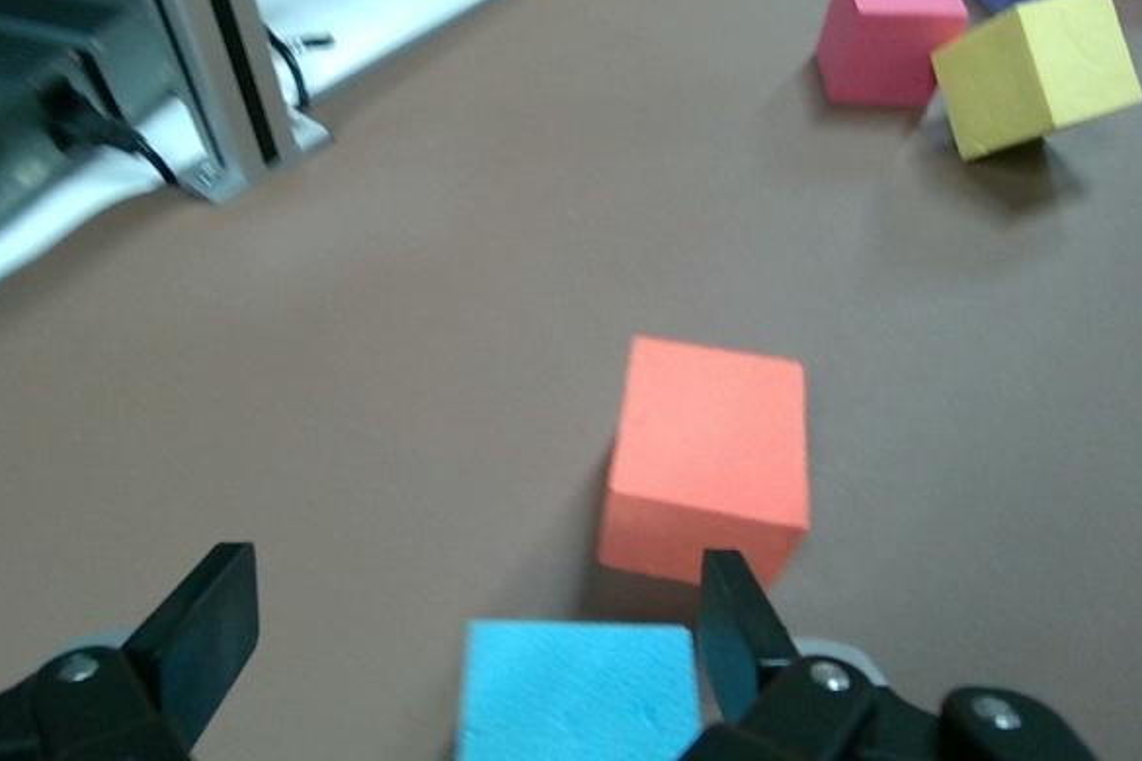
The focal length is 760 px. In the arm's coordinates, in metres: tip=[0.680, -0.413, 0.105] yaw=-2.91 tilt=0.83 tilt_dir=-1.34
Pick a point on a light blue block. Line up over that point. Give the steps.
Light blue block: at (553, 691)
Going straight down, the gripper lands at: (492, 659)
Error right in the picture ≈ 0.016 m
Error up in the picture ≈ -0.008 m
Picture right, in the arm's axes = (cos(yaw), sin(yaw)) = (cos(-2.91), sin(-2.91)) = (-0.973, -0.230)
Picture up, in the arm's axes = (-sin(yaw), cos(yaw)) = (0.230, -0.973)
Move = error right × picture right + error up × picture up = 0.016 × (-0.973, -0.230) + (-0.008) × (0.230, -0.973) = (-0.017, 0.004) m
Goal = tip + move = (0.680, -0.413) + (-0.017, 0.004) = (0.663, -0.409) m
Distance to move = √((-0.017)² + 0.004²) = 0.017 m
Lined up to begin with (within 0.02 m)? 0.017 < 0.02, so yes
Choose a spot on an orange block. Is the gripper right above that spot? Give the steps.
Orange block: at (709, 457)
Going straight down, the gripper lands at: (492, 659)
Error right in the picture ≈ 0.068 m
Error up in the picture ≈ 0.060 m
Picture right, in the arm's axes = (cos(yaw), sin(yaw)) = (cos(-2.91), sin(-2.91)) = (-0.973, -0.230)
Picture up, in the arm's axes = (-sin(yaw), cos(yaw)) = (0.230, -0.973)
Move = error right × picture right + error up × picture up = 0.068 × (-0.973, -0.230) + 0.060 × (0.230, -0.973) = (-0.052, -0.074) m
Goal = tip + move = (0.680, -0.413) + (-0.052, -0.074) = (0.628, -0.487) m
Distance to move = √((-0.052)² + (-0.074)²) = 0.090 m
Lined up (within 0.02 m)? 0.090 ≥ 0.02, so no
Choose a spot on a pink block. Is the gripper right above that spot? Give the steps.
Pink block: at (893, 14)
Going straight down, the gripper lands at: (492, 659)
Error right in the picture ≈ 0.220 m
Error up in the picture ≈ 0.335 m
Picture right, in the arm's axes = (cos(yaw), sin(yaw)) = (cos(-2.91), sin(-2.91)) = (-0.973, -0.230)
Picture up, in the arm's axes = (-sin(yaw), cos(yaw)) = (0.230, -0.973)
Move = error right × picture right + error up × picture up = 0.220 × (-0.973, -0.230) + 0.335 × (0.230, -0.973) = (-0.137, -0.377) m
Goal = tip + move = (0.680, -0.413) + (-0.137, -0.377) = (0.543, -0.790) m
Distance to move = √((-0.137)² + (-0.377)²) = 0.401 m
Lined up (within 0.02 m)? 0.401 ≥ 0.02, so no
